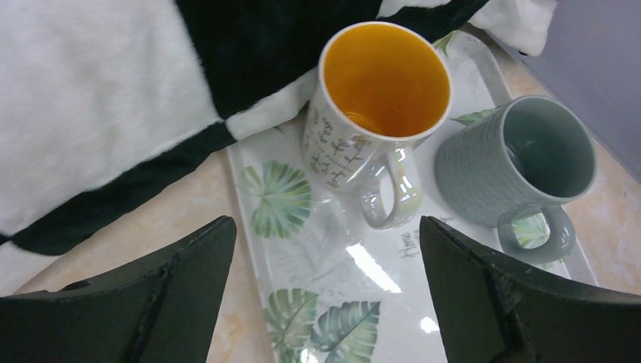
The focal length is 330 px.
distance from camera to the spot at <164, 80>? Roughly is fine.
0.18 metres.

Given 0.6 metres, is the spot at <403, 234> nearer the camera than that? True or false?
True.

